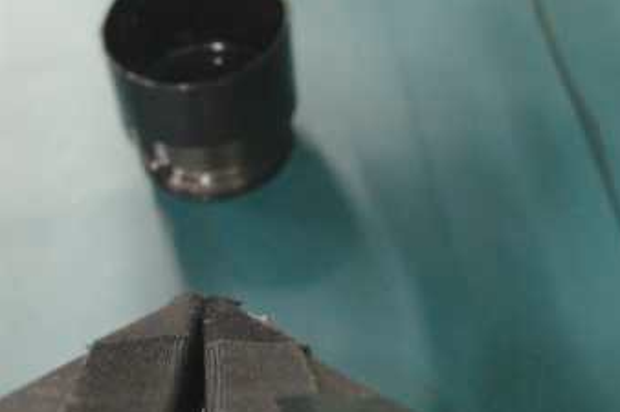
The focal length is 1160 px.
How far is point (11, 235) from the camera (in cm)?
46.3
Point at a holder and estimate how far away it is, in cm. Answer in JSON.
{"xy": [199, 65], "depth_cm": 48.3}
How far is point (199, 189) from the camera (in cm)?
45.4
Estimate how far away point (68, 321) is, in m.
0.434
